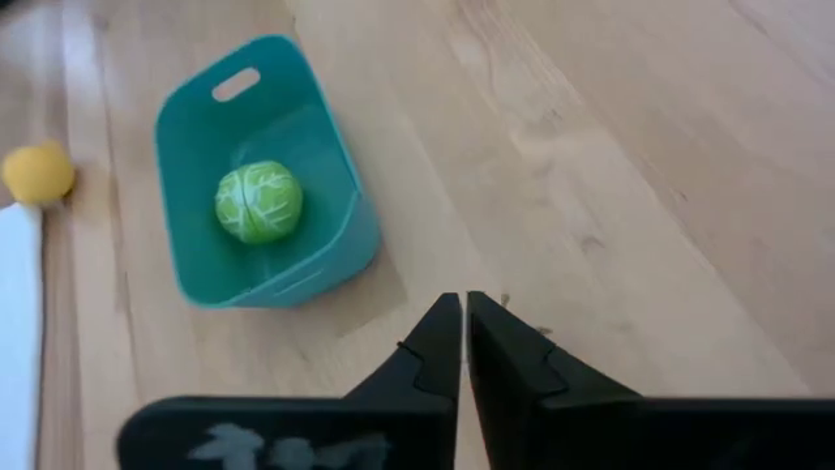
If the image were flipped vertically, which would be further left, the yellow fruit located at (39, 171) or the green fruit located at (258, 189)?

the yellow fruit

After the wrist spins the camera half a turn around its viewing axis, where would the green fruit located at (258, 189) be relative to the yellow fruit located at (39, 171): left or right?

left

